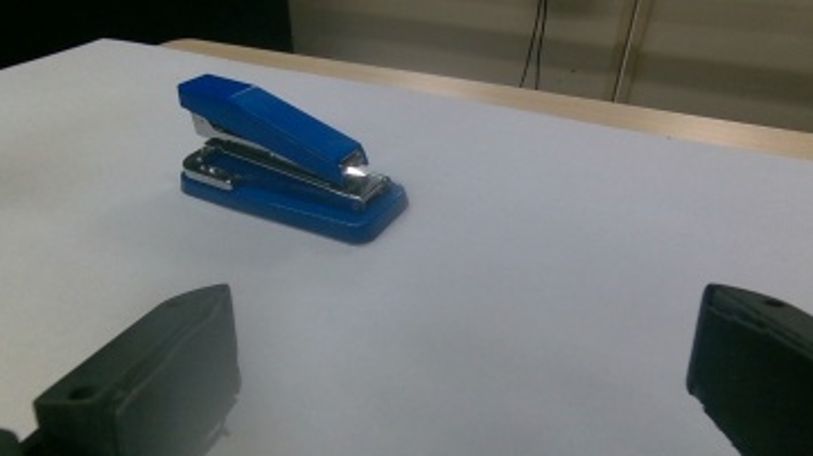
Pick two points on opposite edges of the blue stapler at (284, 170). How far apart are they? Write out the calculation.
True size ≈ 5.6 cm
Opposite edges: (271, 217), (302, 113)
Apparent size = √((302 - 271)² + (217 - 113)²) = 109 px
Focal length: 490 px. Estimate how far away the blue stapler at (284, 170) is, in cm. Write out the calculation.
Depth = focal length × true size / apparent size = 490 × 5.6 / 109 = 25.2 cm
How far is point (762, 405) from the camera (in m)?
0.07
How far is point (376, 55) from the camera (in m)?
1.52
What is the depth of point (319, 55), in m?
1.59
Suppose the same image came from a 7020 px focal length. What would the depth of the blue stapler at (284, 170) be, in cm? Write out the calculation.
Depth = focal length × true size / apparent size = 7020 × 5.6 / 109 = 360.7 cm
